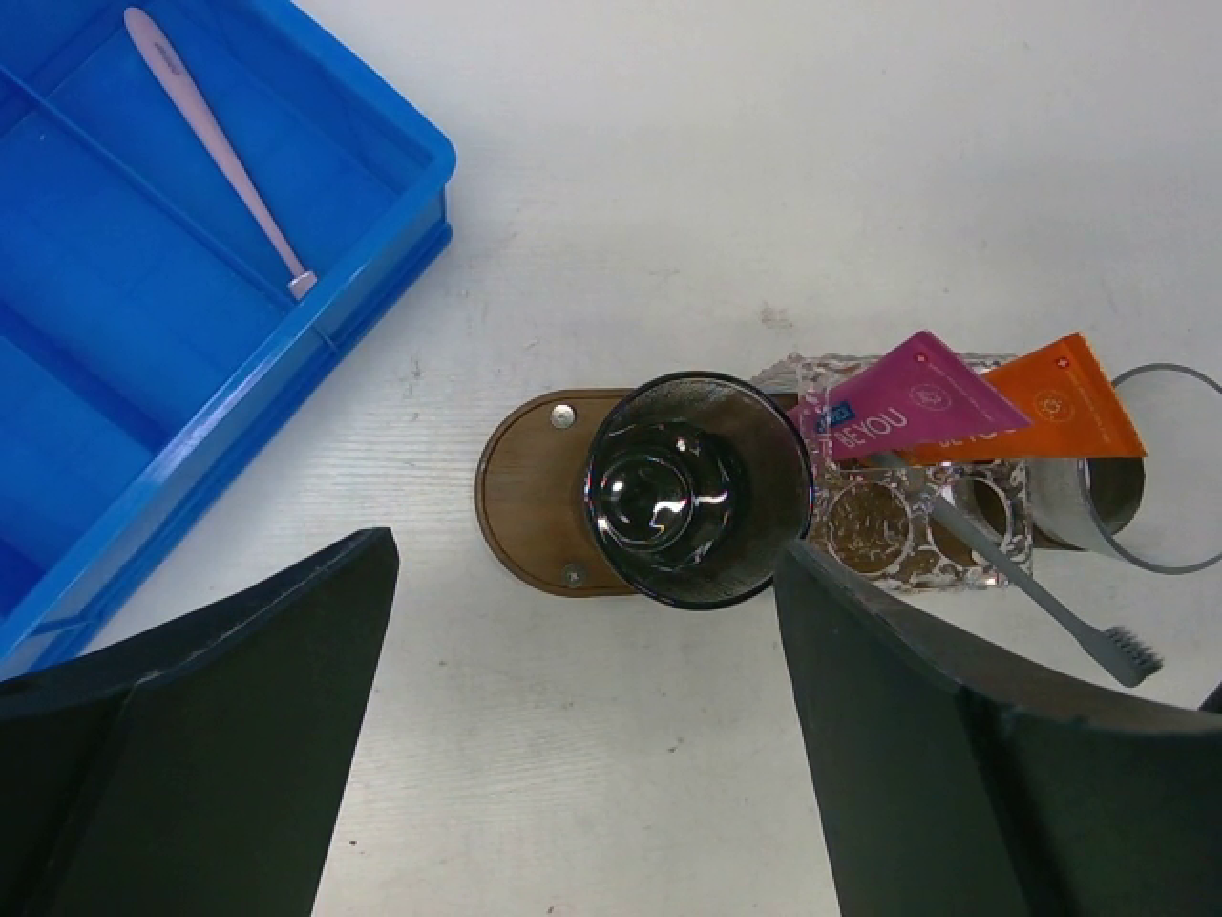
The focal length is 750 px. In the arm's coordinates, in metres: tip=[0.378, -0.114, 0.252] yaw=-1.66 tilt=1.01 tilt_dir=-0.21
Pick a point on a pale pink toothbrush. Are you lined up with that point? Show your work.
Pale pink toothbrush: at (149, 39)
Where the gripper would land, going straight down: (520, 554)
Offset right in the picture ≈ -0.185 m
Offset up in the picture ≈ 0.245 m
Picture right, in the arm's axes = (cos(yaw), sin(yaw)) = (cos(-1.66), sin(-1.66)) = (-0.089, -0.996)
Picture up, in the arm's axes = (-sin(yaw), cos(yaw)) = (0.996, -0.089)
Move = offset right × picture right + offset up × picture up = -0.185 × (-0.089, -0.996) + 0.245 × (0.996, -0.089) = (0.260, 0.162) m
Goal = tip + move = (0.378, -0.114) + (0.260, 0.162) = (0.638, 0.048) m
Distance to move = √(0.260² + 0.162²) = 0.306 m
Lined up (within 0.02 m)? 0.306 ≥ 0.02, so no
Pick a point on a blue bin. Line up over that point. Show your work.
Blue bin: at (159, 348)
Where the gripper would land, going straight down: (520, 554)
Offset right in the picture ≈ -0.173 m
Offset up in the picture ≈ 0.095 m
Picture right, in the arm's axes = (cos(yaw), sin(yaw)) = (cos(-1.66), sin(-1.66)) = (-0.089, -0.996)
Picture up, in the arm's axes = (-sin(yaw), cos(yaw)) = (0.996, -0.089)
Move = offset right × picture right + offset up × picture up = -0.173 × (-0.089, -0.996) + 0.095 × (0.996, -0.089) = (0.110, 0.164) m
Goal = tip + move = (0.378, -0.114) + (0.110, 0.164) = (0.488, 0.050) m
Distance to move = √(0.110² + 0.164²) = 0.197 m
Lined up before moving (within 0.02 m)? 0.197 ≥ 0.02, so no
